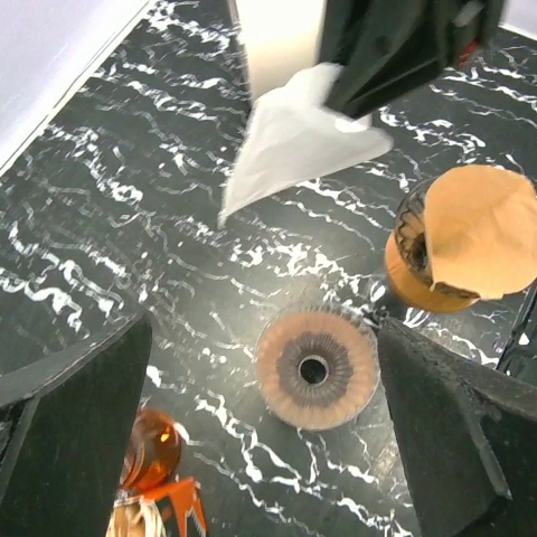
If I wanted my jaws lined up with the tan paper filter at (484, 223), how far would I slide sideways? 18.5 centimeters right
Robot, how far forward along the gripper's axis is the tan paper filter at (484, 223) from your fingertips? Roughly 19.0 centimeters
